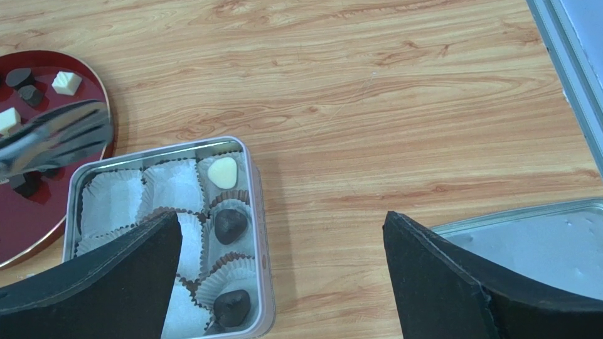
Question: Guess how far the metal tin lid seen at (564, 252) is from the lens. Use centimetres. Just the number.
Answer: 36.4

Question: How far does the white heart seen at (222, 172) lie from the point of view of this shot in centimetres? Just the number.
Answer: 41.0

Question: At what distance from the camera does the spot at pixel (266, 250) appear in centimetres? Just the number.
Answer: 38.1

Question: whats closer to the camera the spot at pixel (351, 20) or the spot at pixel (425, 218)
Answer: spot at pixel (425, 218)

